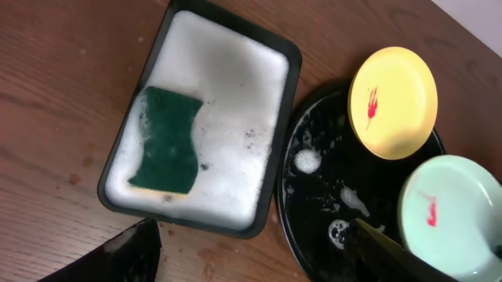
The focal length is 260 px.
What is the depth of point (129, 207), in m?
0.28
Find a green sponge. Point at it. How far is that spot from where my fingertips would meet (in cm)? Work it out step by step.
Where the fingertips would meet: at (250, 231), depth ≈ 9.5 cm
Green sponge: at (167, 149), depth ≈ 28.8 cm
Forward = object depth − fingertip depth = 28.8 − 9.5 = 19.3 cm
Right of the fingertips ≈ -9.6 cm
Down from the fingertips ≈ -2.5 cm
Straight-line distance = √(forward² + right² + down²) = √(19.3² + (-9.6)² + (-2.5)²) = 21.7 cm
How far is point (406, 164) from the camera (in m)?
0.45
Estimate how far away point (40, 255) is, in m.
0.26
